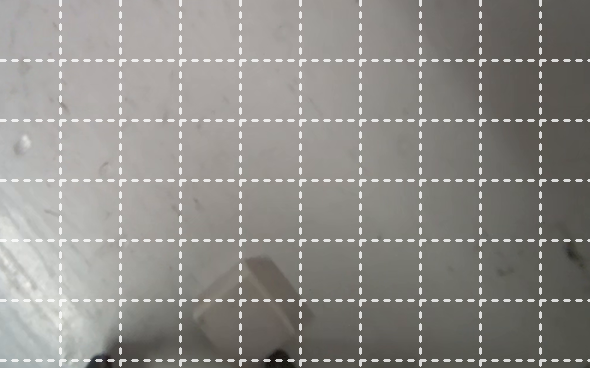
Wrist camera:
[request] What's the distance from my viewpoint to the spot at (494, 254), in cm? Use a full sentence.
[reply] In this image, the depth of the spot at (494, 254) is roughly 11.0 centimeters.
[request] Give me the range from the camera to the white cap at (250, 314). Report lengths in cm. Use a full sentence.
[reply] From the lens, the white cap at (250, 314) is about 9.5 centimeters away.
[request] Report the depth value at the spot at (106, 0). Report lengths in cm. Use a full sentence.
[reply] The depth of the spot at (106, 0) is 7.4 centimeters.
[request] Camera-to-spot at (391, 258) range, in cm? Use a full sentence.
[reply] Measured from the camera, the spot at (391, 258) is 10.4 centimeters away.
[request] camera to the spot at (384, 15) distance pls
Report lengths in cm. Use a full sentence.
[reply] The camera sees the spot at (384, 15) at a depth of 9.1 centimeters.
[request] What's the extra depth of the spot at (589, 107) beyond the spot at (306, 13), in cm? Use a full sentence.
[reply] The depth of the spot at (589, 107) exceeds that of the spot at (306, 13) by 2.1 centimeters.
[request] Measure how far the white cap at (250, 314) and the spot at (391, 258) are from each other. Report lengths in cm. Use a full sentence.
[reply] The distance separating the white cap at (250, 314) and the spot at (391, 258) is roughly 3.5 centimeters.
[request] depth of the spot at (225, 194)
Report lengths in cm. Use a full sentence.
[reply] In this image, the depth of the spot at (225, 194) is roughly 9.0 centimeters.
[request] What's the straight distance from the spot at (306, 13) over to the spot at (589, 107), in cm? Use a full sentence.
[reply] In the real scene, the spot at (306, 13) and the spot at (589, 107) are separated by 6.7 centimeters, point to point.
